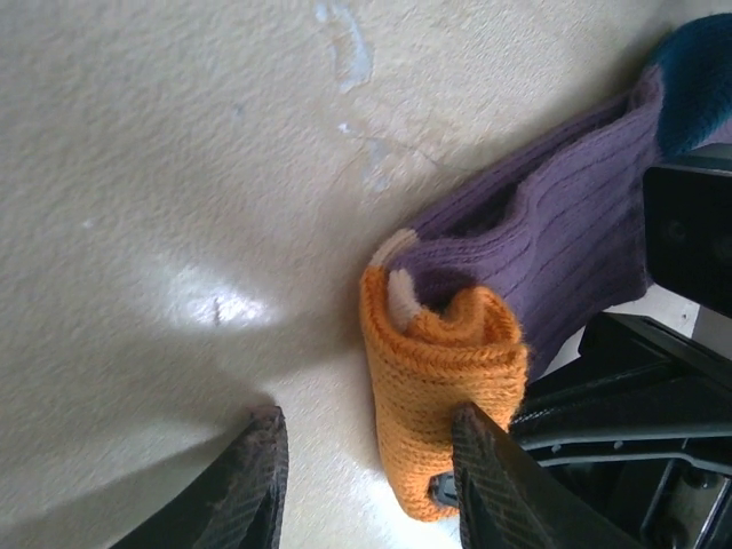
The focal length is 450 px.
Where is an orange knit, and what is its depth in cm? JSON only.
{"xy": [463, 355], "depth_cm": 8.4}
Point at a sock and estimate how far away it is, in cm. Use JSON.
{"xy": [534, 246], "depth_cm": 11.5}
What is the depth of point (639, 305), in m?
0.251
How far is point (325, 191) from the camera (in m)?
0.083
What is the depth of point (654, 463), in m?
0.120
